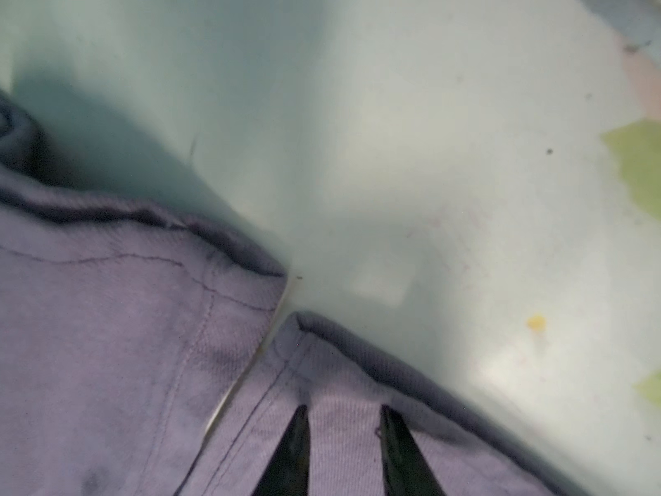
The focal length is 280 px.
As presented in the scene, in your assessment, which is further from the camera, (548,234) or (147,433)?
(147,433)

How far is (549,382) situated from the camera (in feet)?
0.261

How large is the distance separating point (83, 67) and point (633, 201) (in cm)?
14.9

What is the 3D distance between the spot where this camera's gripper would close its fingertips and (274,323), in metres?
0.037

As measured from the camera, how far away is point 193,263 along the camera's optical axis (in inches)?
3.51

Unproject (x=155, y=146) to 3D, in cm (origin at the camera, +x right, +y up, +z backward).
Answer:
(-5.2, 2.8, -8.7)

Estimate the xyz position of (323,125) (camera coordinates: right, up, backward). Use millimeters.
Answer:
(-2, 30, -75)

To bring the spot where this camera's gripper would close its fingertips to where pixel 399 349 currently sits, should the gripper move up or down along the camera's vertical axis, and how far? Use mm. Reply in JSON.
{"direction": "up", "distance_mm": 23}

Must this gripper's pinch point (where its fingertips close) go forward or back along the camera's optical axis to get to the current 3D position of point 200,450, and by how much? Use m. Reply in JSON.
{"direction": "forward", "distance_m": 0.029}

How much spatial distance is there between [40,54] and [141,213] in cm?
5.1

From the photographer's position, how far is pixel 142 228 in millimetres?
87

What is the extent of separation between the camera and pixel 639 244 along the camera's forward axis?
65mm

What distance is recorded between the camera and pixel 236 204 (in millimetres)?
87

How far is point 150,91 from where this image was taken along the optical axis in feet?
0.272

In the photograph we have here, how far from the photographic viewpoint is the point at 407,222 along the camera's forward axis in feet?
0.250

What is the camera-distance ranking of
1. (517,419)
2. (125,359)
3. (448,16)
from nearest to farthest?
1. (448,16)
2. (517,419)
3. (125,359)

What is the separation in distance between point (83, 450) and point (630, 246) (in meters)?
0.217

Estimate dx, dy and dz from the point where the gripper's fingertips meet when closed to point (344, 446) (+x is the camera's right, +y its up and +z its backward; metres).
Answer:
(0.003, -0.017, -0.011)

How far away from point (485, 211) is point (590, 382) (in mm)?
58

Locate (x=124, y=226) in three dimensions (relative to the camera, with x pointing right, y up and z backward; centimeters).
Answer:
(-6.2, 0.6, -8.7)

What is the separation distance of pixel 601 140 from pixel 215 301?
0.112 meters

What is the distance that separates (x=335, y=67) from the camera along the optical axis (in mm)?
70

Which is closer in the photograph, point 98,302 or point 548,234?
point 548,234

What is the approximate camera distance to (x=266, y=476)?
2.54 inches

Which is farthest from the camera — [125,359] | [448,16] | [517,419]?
[125,359]

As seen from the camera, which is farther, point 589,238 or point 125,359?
point 125,359

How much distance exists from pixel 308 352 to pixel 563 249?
7.9cm
